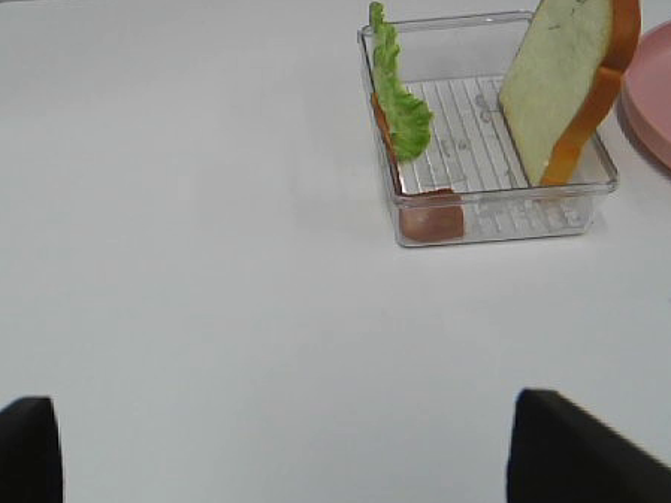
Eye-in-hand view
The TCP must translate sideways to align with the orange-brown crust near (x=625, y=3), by 193 mm to the right.
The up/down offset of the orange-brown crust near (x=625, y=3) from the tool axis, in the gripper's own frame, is 54 mm up.
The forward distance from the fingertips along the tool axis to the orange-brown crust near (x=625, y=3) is 327 mm.
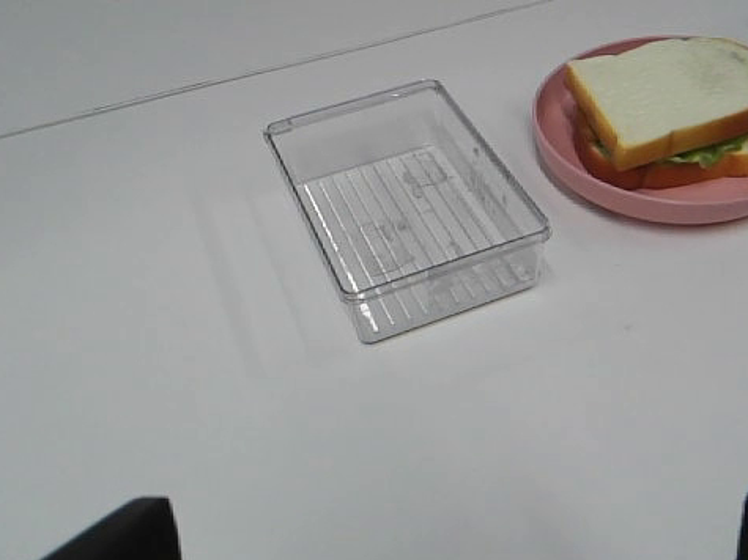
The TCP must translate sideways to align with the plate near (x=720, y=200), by 178 mm to the right.
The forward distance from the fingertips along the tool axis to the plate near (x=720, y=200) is 405 mm.
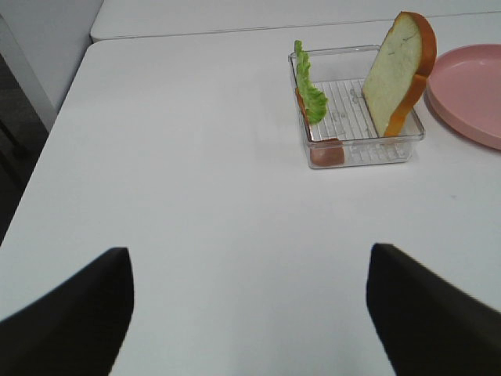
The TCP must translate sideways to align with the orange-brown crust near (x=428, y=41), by 193 mm to the right.
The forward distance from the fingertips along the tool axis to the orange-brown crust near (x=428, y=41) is 327 mm.
